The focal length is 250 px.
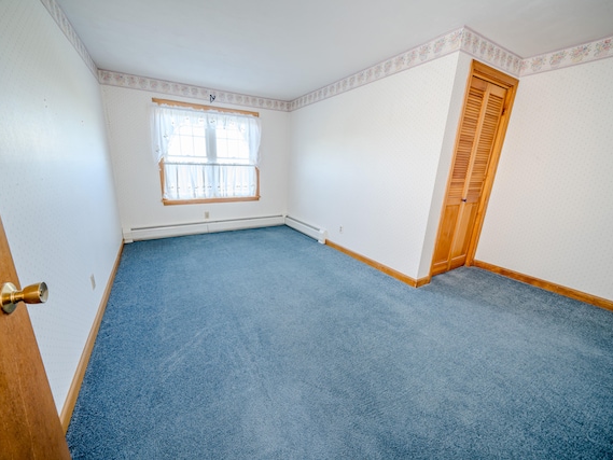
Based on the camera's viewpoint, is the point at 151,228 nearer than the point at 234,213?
Yes

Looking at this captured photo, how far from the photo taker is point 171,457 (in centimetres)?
107

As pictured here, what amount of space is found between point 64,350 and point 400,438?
1.79m

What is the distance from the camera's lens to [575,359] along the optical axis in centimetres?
186

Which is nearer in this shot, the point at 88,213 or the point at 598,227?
the point at 88,213

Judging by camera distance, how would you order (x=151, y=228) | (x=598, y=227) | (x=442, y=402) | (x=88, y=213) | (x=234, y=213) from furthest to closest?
1. (x=234, y=213)
2. (x=151, y=228)
3. (x=598, y=227)
4. (x=88, y=213)
5. (x=442, y=402)

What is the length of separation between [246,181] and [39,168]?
339 centimetres

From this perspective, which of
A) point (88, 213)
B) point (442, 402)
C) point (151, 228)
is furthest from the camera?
point (151, 228)

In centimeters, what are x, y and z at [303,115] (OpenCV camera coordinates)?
(-8, -197, 429)

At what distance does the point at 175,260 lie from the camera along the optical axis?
3.07 meters

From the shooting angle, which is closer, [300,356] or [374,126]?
[300,356]

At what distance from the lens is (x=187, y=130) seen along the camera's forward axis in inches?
149

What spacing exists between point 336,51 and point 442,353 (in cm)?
284

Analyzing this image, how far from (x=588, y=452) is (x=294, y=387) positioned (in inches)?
56.4

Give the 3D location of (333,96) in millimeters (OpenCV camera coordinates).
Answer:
(364, -1919, 3598)

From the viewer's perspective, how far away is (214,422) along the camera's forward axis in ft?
4.06

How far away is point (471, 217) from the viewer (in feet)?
10.5

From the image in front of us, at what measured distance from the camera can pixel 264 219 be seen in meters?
4.81

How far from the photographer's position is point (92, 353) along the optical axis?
157 centimetres

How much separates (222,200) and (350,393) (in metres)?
3.70

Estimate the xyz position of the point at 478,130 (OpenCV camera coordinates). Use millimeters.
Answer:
(1806, -1050, 2751)

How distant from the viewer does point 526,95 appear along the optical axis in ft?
9.15

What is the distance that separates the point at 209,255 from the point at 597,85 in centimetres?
432
